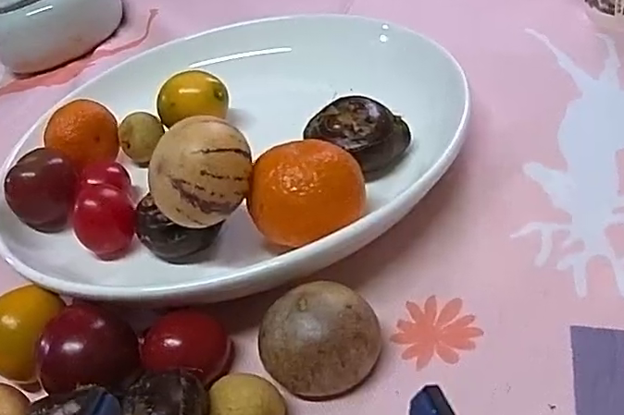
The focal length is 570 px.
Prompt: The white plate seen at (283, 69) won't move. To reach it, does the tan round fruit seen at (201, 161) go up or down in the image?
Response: Up.

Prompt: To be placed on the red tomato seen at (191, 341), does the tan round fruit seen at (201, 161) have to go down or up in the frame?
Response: Down.

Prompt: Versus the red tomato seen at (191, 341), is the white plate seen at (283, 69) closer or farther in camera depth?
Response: Farther.

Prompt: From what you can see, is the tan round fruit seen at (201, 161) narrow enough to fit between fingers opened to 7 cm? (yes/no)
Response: Yes.

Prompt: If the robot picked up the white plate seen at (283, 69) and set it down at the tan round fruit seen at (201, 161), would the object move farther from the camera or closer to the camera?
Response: Closer.

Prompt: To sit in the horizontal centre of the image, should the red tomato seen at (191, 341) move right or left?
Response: Right.

